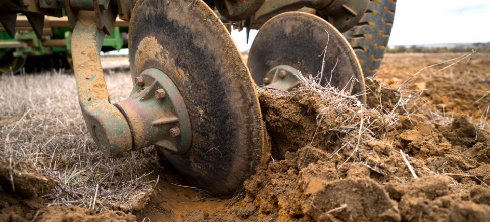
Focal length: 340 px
Prompt: From end to end, how long is the disc hub near (x=157, y=114)? I need it in m. Roughly is fine. Reply in plain English.
Response: I make the disc hub near (x=157, y=114) about 0.24m.

Prompt: For this image, determine the depth of the disc hub near (x=157, y=114). I need it in m. Roughly is fine. Reply in plain English.
Response: 0.95m or so.

Prompt: how far away is the mud-caked metal arm from the camera in this shot
I need it in m. Roughly is fine. Reply in plain English.
Response: It's about 1.00m away.

